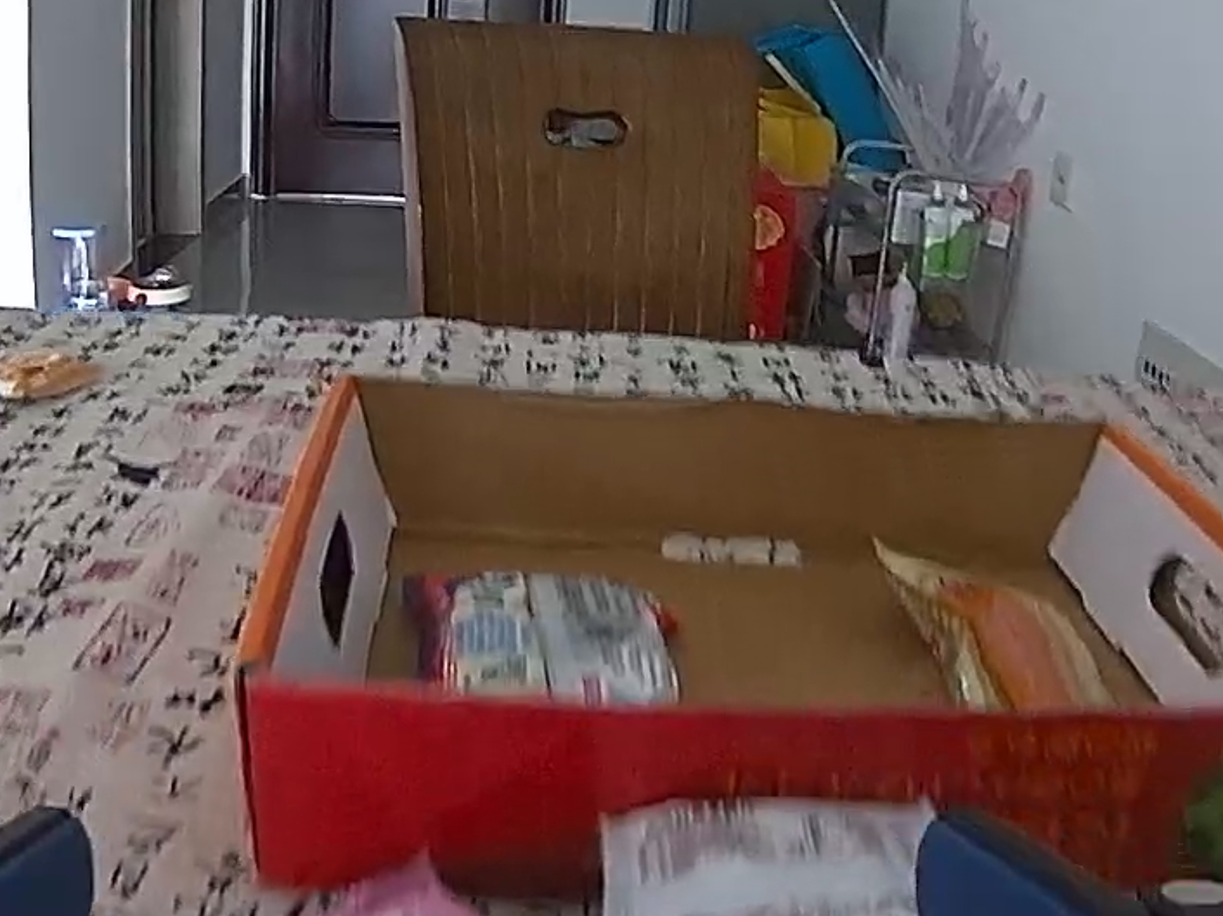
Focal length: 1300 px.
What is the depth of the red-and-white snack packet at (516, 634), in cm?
41.1
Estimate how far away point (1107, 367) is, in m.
1.763
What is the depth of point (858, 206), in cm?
227.1
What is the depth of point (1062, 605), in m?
0.501
